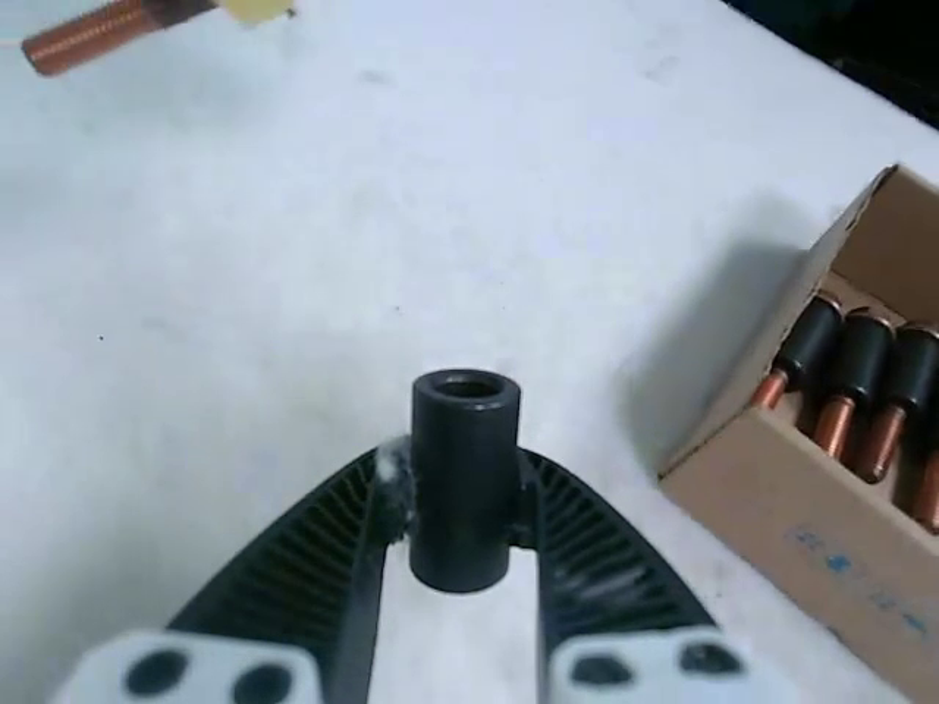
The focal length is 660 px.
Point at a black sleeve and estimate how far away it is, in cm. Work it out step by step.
Location: (465, 470)
Edge pixels: (465, 370), (465, 593)
Apparent span = 593 - 370 = 223 px
Real span: about 4.1 cm
Depth = focal length * real span / apparent span = 660 * 4.1 / 223 = 12.1 cm
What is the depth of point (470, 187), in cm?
25.2
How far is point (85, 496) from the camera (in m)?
0.168
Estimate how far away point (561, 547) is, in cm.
10.1
